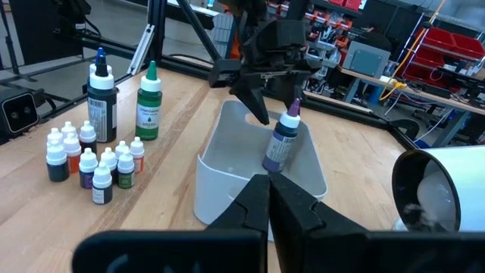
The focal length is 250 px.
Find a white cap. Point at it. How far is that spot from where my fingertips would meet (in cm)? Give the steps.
Where the fingertips would meet: pixel (267, 179), depth ≈ 10.9 cm
White cap: pixel (56, 158), depth ≈ 26.1 cm
Forward = object depth - fingertip depth = 26.1 - 10.9 = 15.2 cm
Right of the fingertips ≈ -21.2 cm
Down from the fingertips ≈ 0.4 cm
Distance = √(forward² + right² + down²) = √(15.2² + (-21.2)² + 0.4²) = 26.1 cm
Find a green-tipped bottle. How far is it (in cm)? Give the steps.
Location: (148, 101)
Opposite edges: (147, 140), (151, 62)
Size in pixels = √((151 - 147)² + (140 - 62)²) = 78 px
Real size ≈ 11.8 cm
Distance from the camera = focal length · real size / size in pixels = 250 · 11.8 / 78 = 37.8 cm
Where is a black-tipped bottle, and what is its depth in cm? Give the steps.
Location: (101, 91)
Opposite edges: (102, 55), (102, 142)
Size in pixels = 142 - 55 = 87 px
Real size ≈ 11.8 cm
Distance from the camera = focal length · real size / size in pixels = 250 · 11.8 / 87 = 33.9 cm
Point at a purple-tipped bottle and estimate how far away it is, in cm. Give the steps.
Location: (285, 132)
Opposite edges: (274, 131), (294, 139)
Size in pixels = √((294 - 274)² + (139 - 131)²) = 22 px
Real size ≈ 3.3 cm
Distance from the camera = focal length · real size / size in pixels = 250 · 3.3 / 22 = 37.5 cm
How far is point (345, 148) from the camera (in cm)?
55.0
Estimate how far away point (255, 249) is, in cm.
3.5
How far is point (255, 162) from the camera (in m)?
0.407
